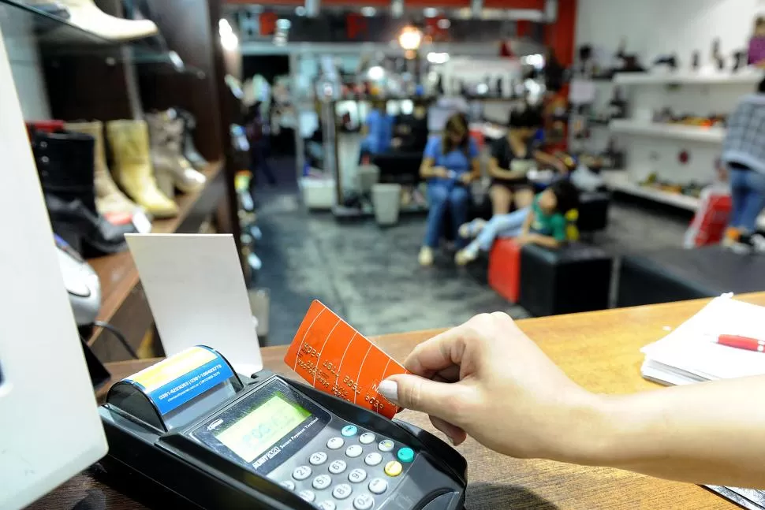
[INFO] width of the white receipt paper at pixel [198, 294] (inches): 2.4
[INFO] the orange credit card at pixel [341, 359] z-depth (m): 0.390
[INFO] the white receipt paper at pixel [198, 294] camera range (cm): 41.6
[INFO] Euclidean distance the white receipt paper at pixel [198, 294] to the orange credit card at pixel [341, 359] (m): 0.097
